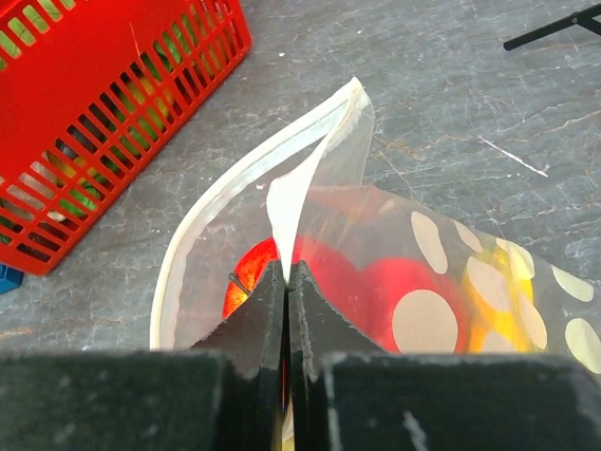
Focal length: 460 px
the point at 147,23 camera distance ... 17.5 in.
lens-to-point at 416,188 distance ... 15.7 in.
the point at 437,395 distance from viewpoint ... 1.3 in.
